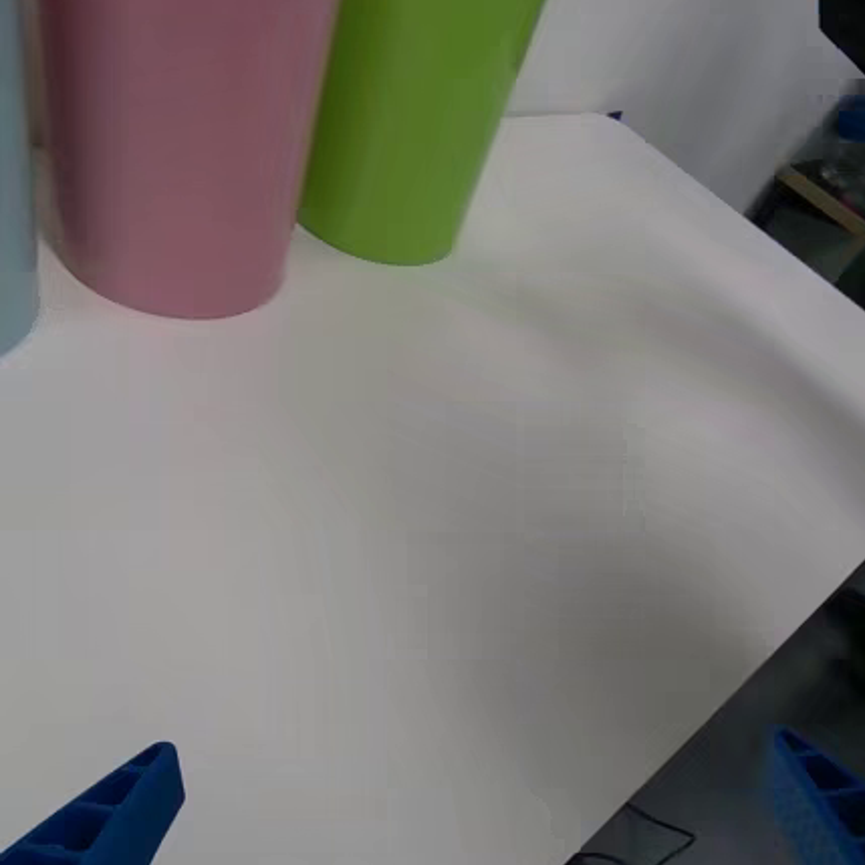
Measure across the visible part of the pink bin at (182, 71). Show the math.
True size ≈ 14.5 cm
Edges: (47, 101), (315, 101)
Apparent size = 315 − 47 = 268 px
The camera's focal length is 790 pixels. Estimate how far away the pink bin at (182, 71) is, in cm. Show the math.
Depth = focal length × true size / apparent size = 790 × 14.5 / 268 = 42.7 cm
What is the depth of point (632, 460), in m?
0.581
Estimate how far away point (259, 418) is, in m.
0.484
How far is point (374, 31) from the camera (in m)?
0.504
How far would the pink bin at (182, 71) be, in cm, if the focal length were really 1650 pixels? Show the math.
Depth = focal length × true size / apparent size = 1650 × 14.5 / 268 = 89.3 cm
